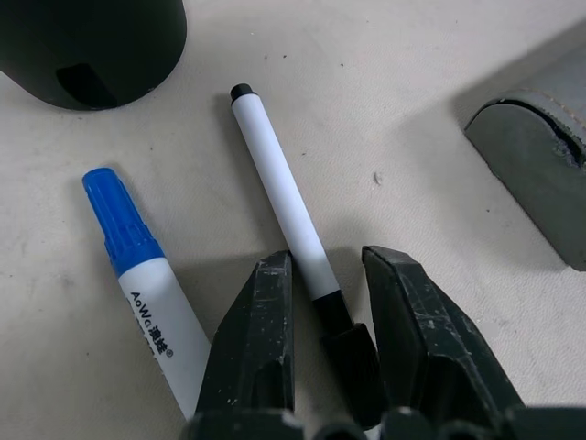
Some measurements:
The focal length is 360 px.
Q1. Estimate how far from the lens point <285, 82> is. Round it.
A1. 13 cm

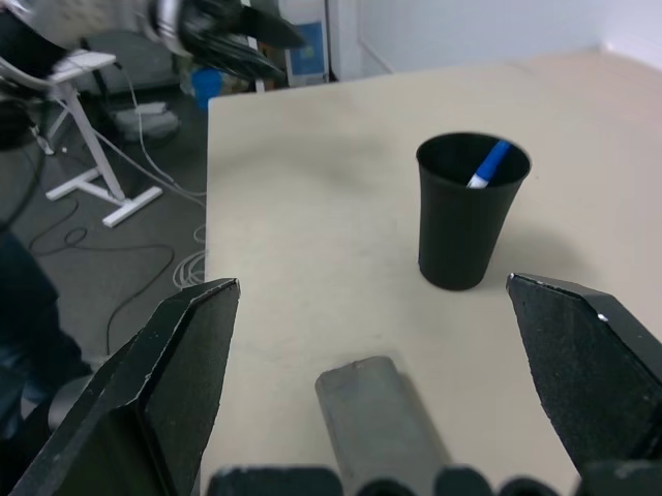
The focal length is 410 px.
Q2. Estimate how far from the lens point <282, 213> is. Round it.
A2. 45 cm

